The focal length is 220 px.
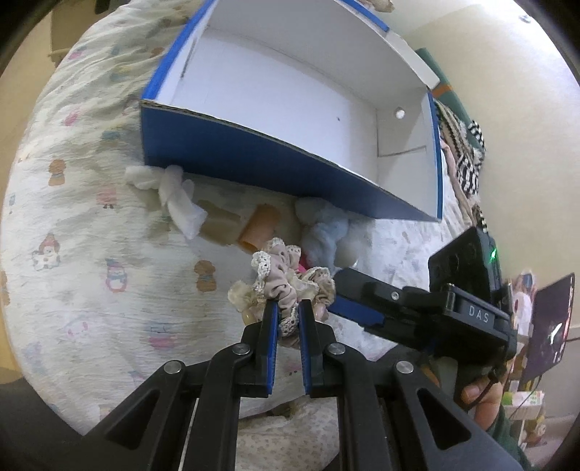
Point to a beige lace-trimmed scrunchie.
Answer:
(285, 285)

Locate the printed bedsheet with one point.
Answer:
(91,217)

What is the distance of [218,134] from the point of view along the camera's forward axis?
4.28 inches

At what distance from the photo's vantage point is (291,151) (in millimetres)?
124

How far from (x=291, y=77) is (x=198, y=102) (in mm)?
142

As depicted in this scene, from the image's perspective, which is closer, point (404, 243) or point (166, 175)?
point (166, 175)

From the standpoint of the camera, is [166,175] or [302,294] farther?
[166,175]

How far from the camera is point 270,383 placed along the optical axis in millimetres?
65

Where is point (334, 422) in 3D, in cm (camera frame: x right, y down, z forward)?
(7.3, 27.5, 26.5)

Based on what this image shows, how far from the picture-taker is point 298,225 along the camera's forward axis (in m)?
0.25

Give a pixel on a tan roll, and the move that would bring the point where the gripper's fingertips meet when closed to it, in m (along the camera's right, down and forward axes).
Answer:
(261, 229), offset (-0.026, -0.052, 0.090)

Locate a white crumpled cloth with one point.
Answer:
[174, 195]

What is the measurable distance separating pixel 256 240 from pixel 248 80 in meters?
0.20

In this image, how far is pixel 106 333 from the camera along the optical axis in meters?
0.12

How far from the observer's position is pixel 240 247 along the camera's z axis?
20.7cm

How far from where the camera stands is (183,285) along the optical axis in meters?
0.17

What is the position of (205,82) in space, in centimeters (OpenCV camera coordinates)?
(-9.2, -18.5, 18.9)

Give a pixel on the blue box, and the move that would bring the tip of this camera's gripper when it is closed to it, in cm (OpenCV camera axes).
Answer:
(253, 159), offset (-2.4, -9.5, 1.6)

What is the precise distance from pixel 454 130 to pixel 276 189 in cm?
111.2

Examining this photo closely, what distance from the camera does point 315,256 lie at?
204mm

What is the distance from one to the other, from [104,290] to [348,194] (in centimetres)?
23.4

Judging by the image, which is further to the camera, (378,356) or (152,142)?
(378,356)
